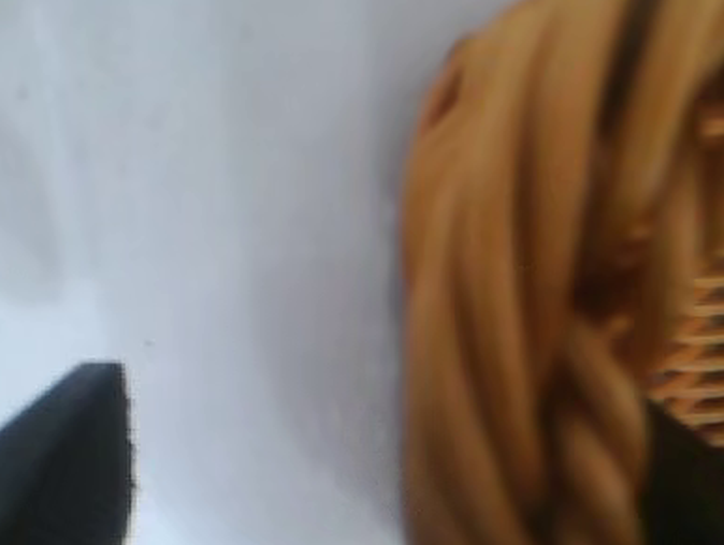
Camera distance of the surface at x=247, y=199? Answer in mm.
152

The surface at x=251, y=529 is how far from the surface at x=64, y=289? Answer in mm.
57

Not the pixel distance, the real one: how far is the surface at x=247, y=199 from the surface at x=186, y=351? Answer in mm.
27

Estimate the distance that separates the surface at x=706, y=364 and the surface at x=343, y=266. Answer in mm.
70

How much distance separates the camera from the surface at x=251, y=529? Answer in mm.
175

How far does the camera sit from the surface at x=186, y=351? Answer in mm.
158

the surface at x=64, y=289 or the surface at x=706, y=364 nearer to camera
surface at x=64, y=289

